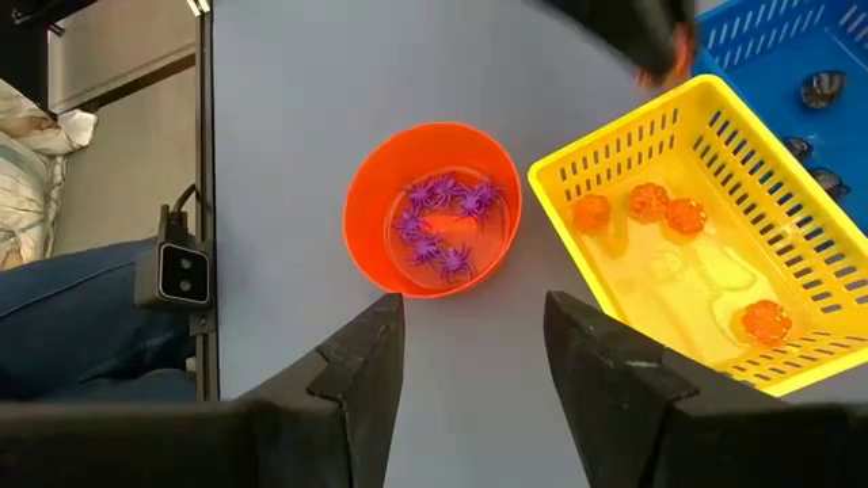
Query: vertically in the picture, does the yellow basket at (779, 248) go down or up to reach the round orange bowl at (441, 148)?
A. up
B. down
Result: A
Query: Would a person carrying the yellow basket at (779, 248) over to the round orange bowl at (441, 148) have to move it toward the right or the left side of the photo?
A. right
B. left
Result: B
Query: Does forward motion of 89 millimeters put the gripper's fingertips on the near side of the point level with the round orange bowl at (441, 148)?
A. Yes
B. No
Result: A
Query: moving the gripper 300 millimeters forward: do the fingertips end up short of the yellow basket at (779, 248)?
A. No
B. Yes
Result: A
